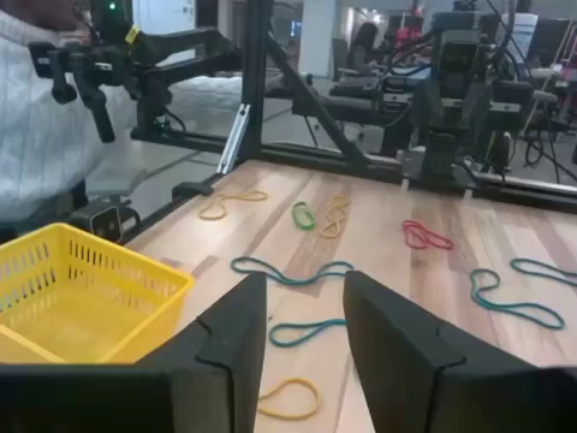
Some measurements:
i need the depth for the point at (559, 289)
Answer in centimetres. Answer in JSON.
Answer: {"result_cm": 45.0}
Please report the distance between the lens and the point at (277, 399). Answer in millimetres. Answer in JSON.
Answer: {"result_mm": 272}
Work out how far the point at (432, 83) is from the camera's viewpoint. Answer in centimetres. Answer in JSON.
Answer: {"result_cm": 52.7}
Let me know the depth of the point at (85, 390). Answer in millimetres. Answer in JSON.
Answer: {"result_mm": 35}
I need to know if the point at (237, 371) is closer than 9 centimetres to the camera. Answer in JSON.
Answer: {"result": true}
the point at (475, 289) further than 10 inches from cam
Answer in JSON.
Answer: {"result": true}
